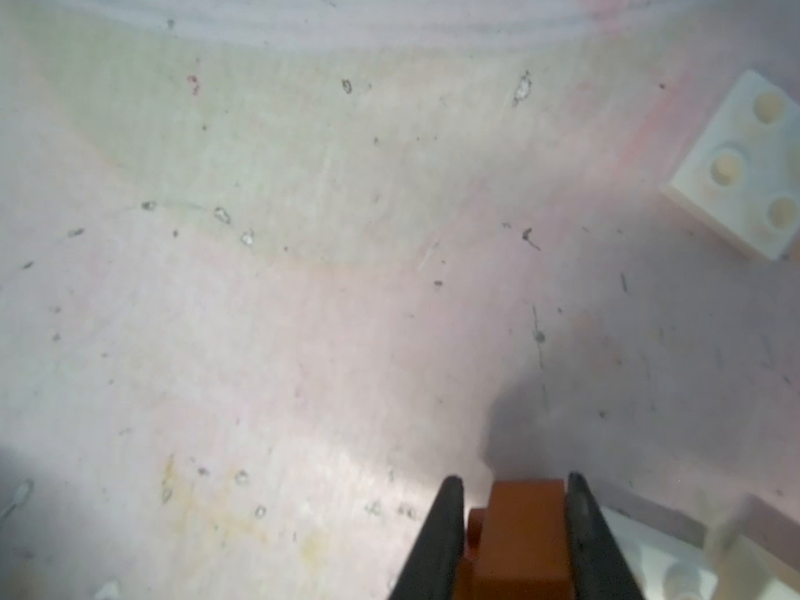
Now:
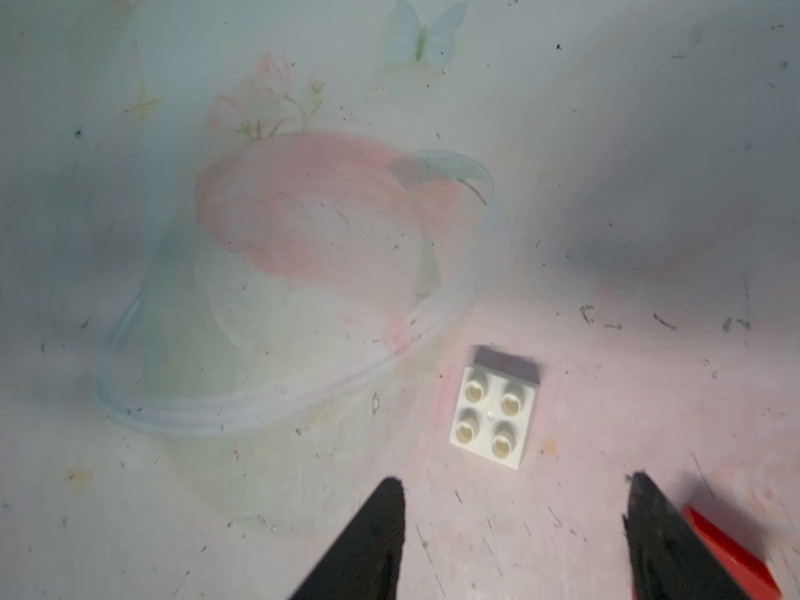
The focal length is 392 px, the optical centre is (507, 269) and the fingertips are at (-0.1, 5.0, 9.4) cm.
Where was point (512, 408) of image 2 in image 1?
out of view
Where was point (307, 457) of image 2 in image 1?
[354, 137]
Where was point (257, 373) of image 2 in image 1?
out of view
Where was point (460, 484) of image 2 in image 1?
[638, 264]
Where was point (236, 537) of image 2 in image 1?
[159, 231]
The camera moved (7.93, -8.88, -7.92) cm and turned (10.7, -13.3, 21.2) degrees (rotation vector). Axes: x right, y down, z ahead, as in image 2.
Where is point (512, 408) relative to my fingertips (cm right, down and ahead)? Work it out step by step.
Match in image 1: out of view, so can't triangulate
Depth: about 15.9 cm
Right of the camera: about 0.2 cm
Down from the camera: about 5.3 cm
Offset = (right, down, depth) - fingertips = (0.2, 5.3, 15.9) - (-0.1, 5.0, 9.4) = (0.3, 0.3, 6.5) cm
Between the fingers? no
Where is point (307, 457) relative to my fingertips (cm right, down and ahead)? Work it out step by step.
Match in image 1: (354, 137)
Lens distortion: small, but non-square pixels can throw off triangulation
Depth: about 19.7 cm
Right of the camera: about -10.1 cm
Down from the camera: about 8.8 cm
Offset = (right, down, depth) - fingertips = (-10.1, 8.8, 19.7) - (-0.1, 5.0, 9.4) = (-10.0, 3.8, 10.3) cm
Between the fingers? no
